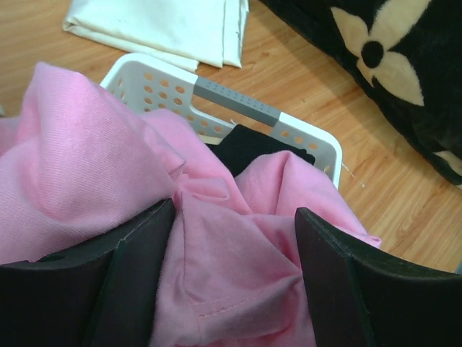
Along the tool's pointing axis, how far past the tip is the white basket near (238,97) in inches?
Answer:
5.1 inches
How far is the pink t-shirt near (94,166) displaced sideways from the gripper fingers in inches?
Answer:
left: 2.0 inches
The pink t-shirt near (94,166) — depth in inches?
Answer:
4.0 inches
